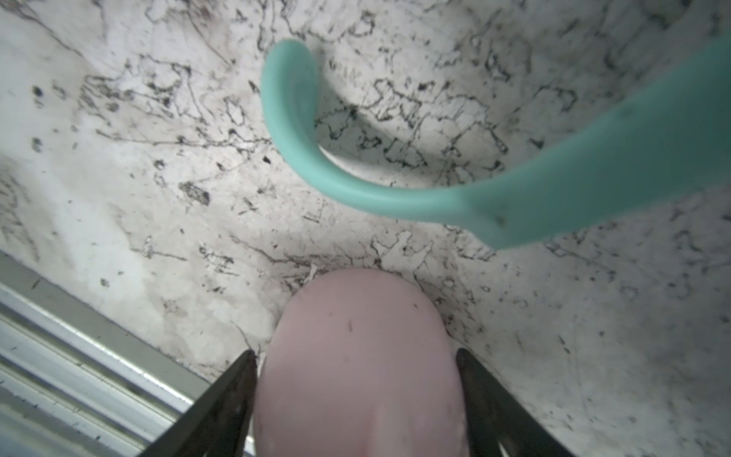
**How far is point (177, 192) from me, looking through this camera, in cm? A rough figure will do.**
around 9 cm

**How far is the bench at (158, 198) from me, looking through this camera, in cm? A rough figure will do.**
around 9 cm

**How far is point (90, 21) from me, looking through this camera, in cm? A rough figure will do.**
around 8 cm

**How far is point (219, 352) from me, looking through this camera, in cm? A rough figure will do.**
around 11 cm

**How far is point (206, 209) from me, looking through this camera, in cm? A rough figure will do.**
around 9 cm

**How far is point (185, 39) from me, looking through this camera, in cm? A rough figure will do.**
around 8 cm

